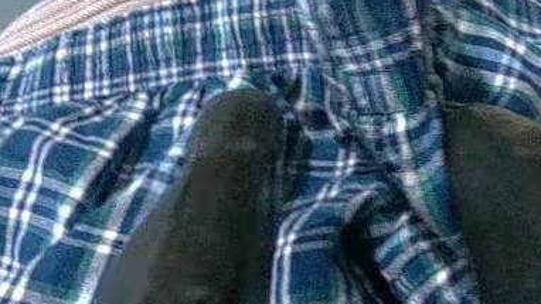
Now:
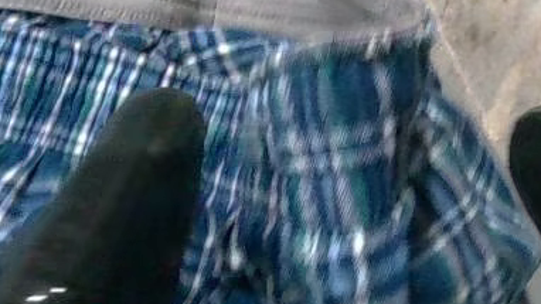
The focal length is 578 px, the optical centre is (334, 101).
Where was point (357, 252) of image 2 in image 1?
moved
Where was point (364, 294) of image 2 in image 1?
moved
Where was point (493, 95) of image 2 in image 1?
out of view
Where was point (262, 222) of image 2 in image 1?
on the gripper
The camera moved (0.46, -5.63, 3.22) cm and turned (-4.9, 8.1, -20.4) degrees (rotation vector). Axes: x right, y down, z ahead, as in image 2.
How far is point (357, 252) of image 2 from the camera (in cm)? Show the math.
Match in image 1: it moved, so can't triangulate
Estimated depth ≈ 8.2 cm
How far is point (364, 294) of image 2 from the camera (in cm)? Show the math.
Match in image 1: it moved, so can't triangulate
Estimated depth ≈ 8.2 cm
